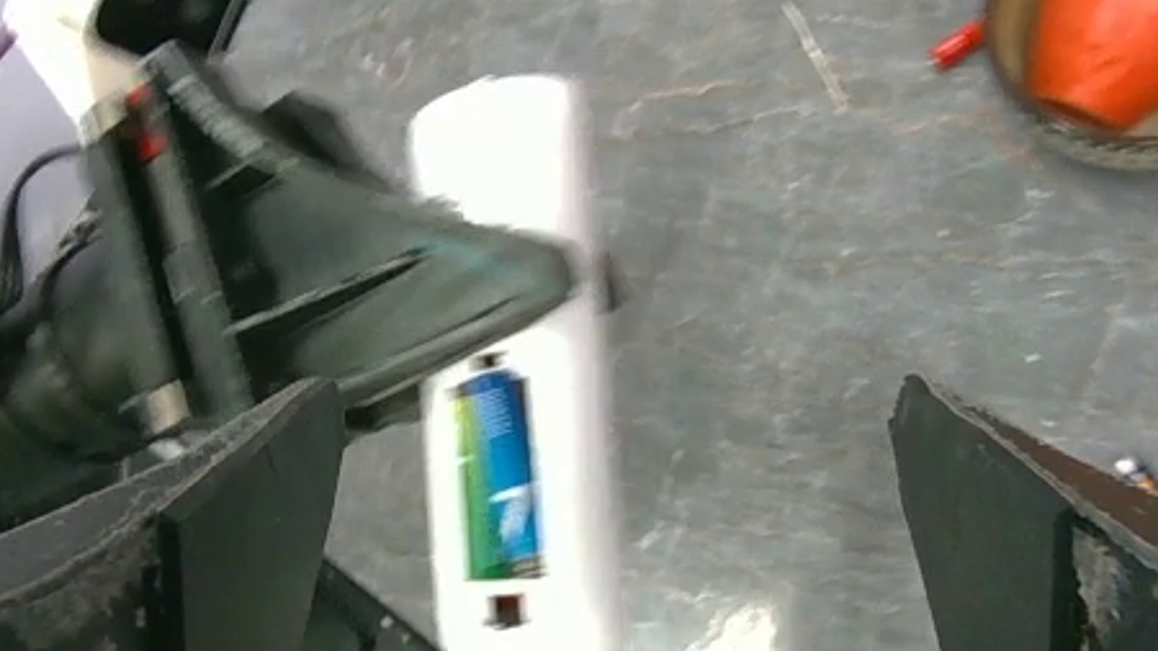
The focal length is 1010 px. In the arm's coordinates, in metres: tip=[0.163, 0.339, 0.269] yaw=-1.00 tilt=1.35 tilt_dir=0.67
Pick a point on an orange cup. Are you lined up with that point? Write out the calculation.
Orange cup: pixel (1128, 21)
Going straight down, the gripper lands at: (877, 612)
Offset right in the image ≈ 0.117 m
Offset up in the image ≈ 0.183 m
Image right, in the arm's axes = (cos(yaw), sin(yaw)) = (cos(-1.00), sin(-1.00)) = (0.540, -0.841)
Image up, in the arm's axes = (-sin(yaw), cos(yaw)) = (0.841, 0.540)
Move = offset right * image right + offset up * image up = 0.117 * (0.540, -0.841) + 0.183 * (0.841, 0.540) = (0.217, 0.000) m
New position = tip + move = (0.163, 0.339) + (0.217, 0.000) = (0.380, 0.339) m
Length of the move = sqrt(0.217^2 + 0.000^2) = 0.217 m
Lined up (within 0.02 m)? 0.217 >= 0.02, so no
